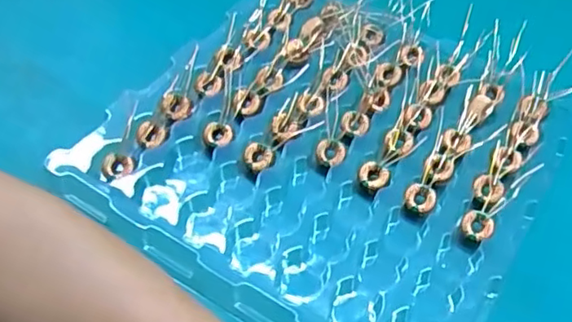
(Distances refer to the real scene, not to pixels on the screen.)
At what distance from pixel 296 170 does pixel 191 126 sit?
82mm

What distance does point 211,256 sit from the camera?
0.36 metres

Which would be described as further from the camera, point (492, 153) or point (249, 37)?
point (249, 37)

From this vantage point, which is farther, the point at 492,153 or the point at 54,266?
the point at 492,153

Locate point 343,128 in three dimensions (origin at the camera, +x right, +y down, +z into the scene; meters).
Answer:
(0.043, -0.024, 0.436)

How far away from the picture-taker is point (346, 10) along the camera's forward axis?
497 millimetres

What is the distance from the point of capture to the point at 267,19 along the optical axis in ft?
1.64

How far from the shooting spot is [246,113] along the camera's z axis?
1.439 feet

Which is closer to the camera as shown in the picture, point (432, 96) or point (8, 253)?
point (8, 253)

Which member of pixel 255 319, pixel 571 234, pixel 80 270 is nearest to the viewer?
pixel 80 270

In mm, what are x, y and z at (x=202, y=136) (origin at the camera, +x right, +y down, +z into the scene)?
(-59, -17, 423)

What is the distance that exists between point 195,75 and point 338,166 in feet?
0.43

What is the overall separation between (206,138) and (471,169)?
18.9 centimetres

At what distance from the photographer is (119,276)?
297 mm

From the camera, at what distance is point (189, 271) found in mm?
360

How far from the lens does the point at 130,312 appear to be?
289 millimetres

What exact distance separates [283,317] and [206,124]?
0.501 feet

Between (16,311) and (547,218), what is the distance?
0.33 m

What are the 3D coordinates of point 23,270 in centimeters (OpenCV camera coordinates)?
(-12.8, 5.4, 29.6)

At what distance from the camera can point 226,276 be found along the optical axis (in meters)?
0.35

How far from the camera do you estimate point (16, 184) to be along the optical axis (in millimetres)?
319

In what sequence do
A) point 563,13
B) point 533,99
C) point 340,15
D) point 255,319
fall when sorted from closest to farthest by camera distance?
1. point 255,319
2. point 533,99
3. point 340,15
4. point 563,13

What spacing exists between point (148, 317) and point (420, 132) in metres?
0.24
